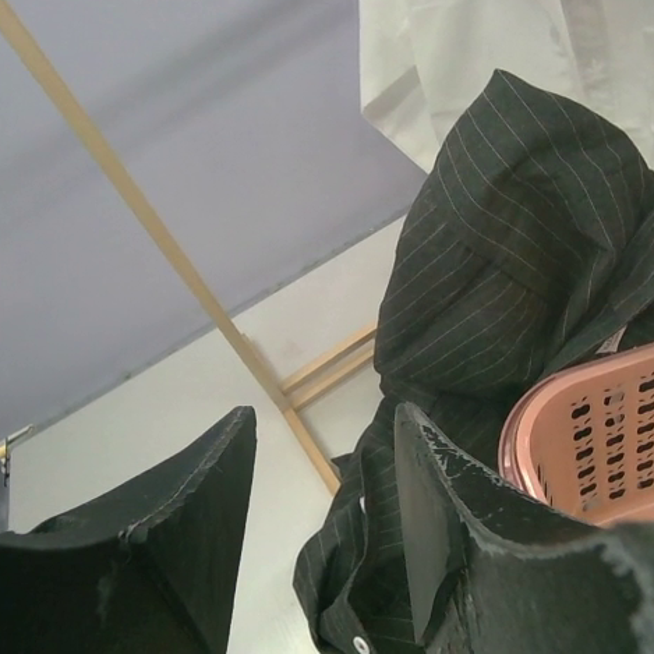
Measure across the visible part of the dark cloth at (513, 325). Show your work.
Physical size ~ 32.6 cm
Endpoints: (307, 615), (638, 152)
Apparent size = sqrt((638 - 307)**2 + (615 - 152)**2) = 569 px
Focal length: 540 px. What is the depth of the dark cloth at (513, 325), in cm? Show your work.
Depth = focal length * physical size / apparent size = 540 * 32.6 / 569 = 30.9 cm
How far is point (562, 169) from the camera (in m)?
0.27
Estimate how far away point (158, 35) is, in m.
0.56
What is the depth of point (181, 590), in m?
0.08
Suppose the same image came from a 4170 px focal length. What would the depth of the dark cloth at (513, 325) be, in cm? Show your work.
Depth = focal length * physical size / apparent size = 4170 * 32.6 / 569 = 238.9 cm
